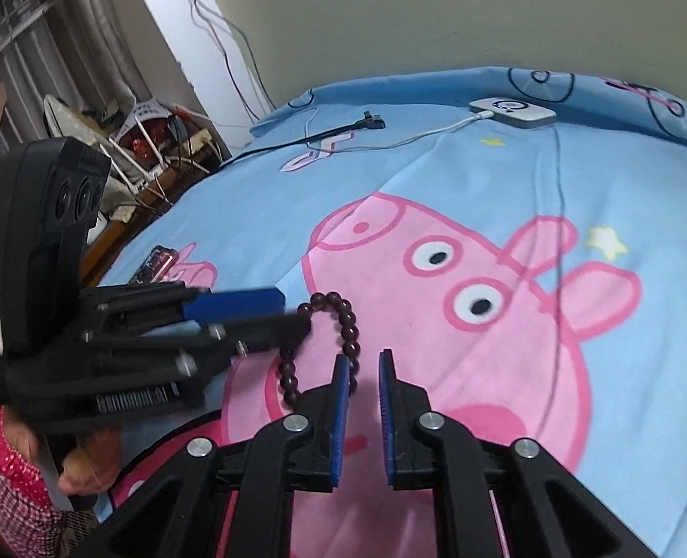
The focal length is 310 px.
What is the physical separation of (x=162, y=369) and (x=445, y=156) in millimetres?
256

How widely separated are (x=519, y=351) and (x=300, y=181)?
0.265 m

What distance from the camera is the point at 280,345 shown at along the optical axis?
146 mm

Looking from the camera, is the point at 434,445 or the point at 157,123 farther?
the point at 157,123

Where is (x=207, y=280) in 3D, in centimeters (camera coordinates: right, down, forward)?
(-12.0, 0.1, 25.3)

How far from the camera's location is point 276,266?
0.741 feet

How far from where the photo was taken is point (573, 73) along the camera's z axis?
20.7cm

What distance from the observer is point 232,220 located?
315 millimetres

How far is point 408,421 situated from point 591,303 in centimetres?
10.9

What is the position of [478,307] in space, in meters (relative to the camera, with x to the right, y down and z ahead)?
(0.065, 0.014, 0.140)

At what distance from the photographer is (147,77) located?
0.656m

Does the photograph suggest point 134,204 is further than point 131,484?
Yes

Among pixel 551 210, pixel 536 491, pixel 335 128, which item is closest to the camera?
pixel 536 491

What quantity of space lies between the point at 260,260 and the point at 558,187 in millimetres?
230

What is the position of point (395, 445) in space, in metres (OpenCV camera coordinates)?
(0.013, 0.043, 0.071)

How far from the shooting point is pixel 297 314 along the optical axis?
151 mm

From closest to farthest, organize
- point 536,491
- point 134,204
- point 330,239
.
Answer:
point 536,491 < point 330,239 < point 134,204

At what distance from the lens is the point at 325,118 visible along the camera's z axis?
1.457ft

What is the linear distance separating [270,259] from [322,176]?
115 millimetres

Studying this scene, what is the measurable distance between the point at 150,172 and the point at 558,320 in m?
0.830

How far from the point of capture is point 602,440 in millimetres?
74

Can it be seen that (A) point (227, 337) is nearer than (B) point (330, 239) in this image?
Yes

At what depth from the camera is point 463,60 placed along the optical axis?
29.8 cm
